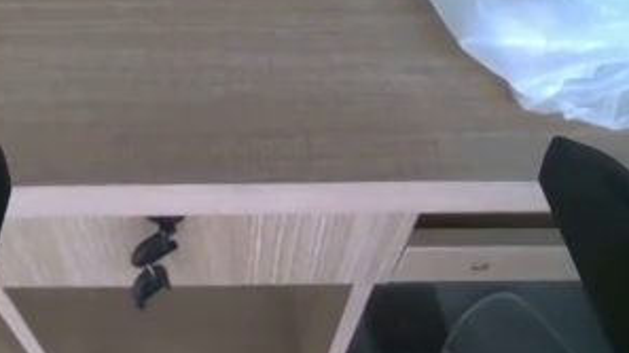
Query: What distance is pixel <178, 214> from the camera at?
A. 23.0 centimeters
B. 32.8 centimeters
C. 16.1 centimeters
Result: B
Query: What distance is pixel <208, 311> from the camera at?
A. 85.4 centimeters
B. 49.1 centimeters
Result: A
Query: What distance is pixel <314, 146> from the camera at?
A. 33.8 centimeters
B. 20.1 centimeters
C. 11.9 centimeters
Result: A
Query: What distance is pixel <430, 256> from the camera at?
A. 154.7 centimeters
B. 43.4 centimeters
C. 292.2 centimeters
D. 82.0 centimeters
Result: B
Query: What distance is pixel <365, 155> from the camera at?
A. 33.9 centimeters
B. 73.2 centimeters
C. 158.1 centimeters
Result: A
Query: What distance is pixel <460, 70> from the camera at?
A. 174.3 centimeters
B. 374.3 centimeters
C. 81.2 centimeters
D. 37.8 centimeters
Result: D
